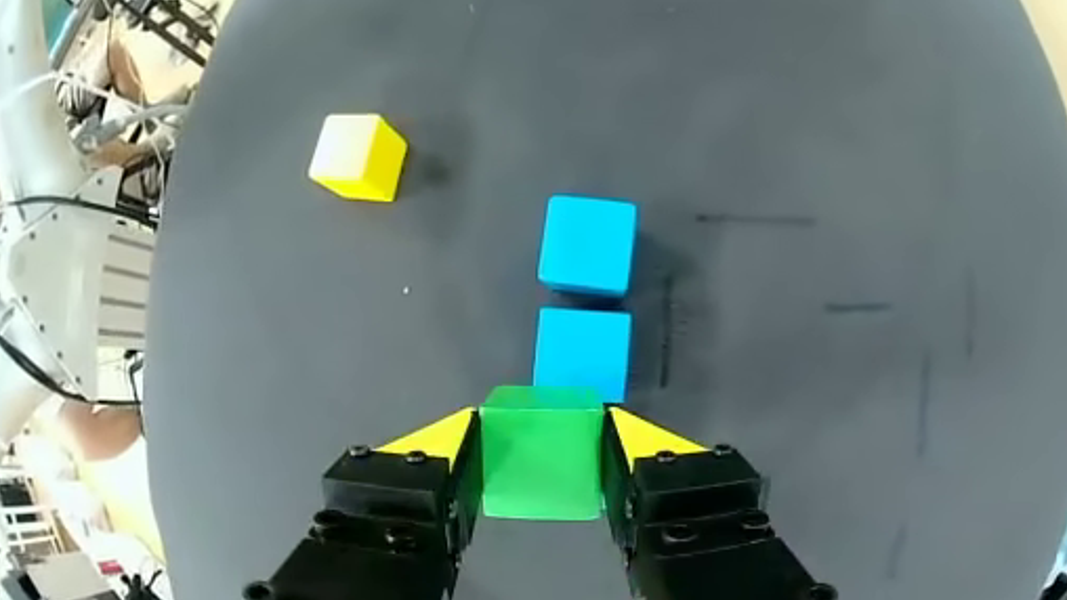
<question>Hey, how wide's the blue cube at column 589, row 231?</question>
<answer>3.0 cm.</answer>
